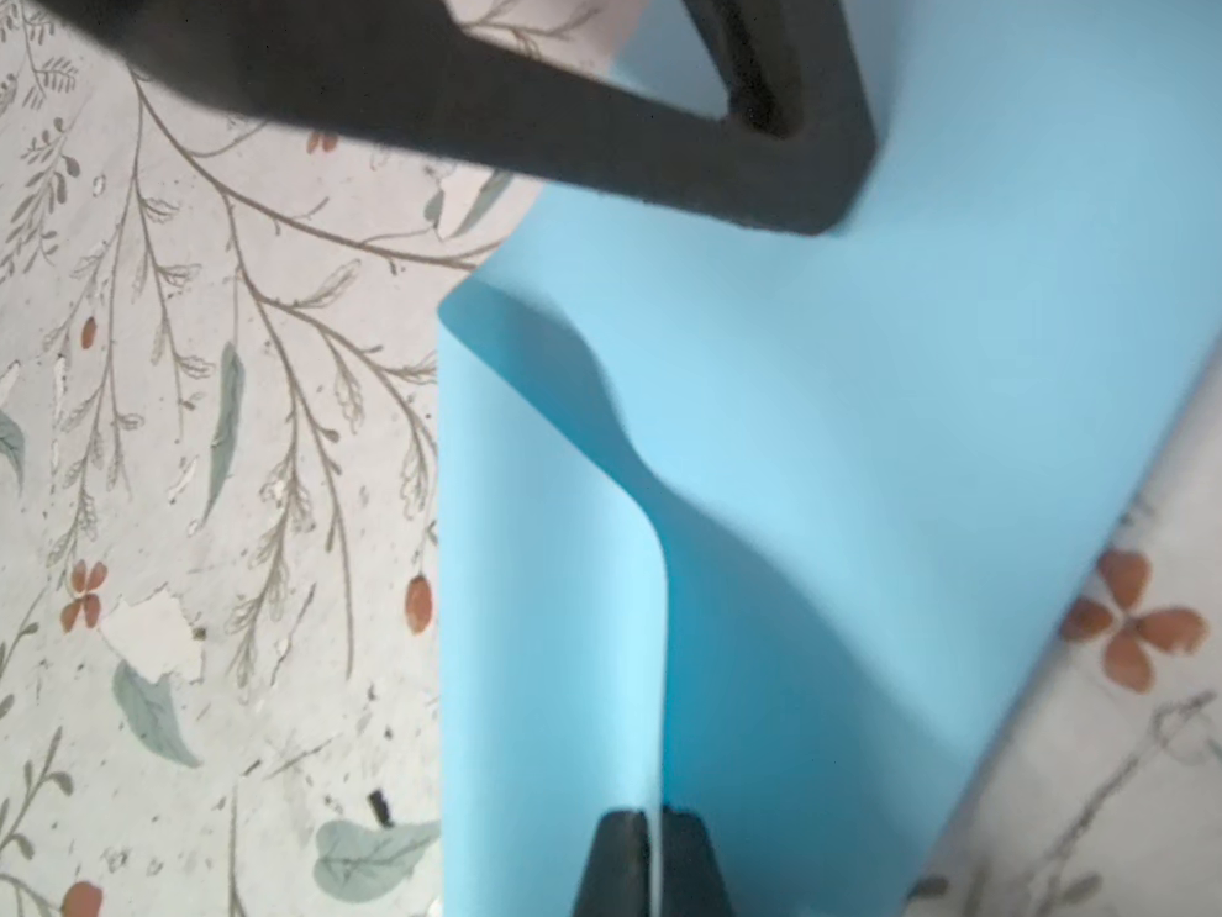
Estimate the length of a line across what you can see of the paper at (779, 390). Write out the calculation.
Physical size ≈ 9.5 cm
Opposite edges: (512, 240), (1089, 564)
Size in the image = √((1089 − 512)² + (564 − 240)²) = 662 px
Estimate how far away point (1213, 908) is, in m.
0.076
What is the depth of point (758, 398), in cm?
10.9
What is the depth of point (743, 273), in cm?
11.6
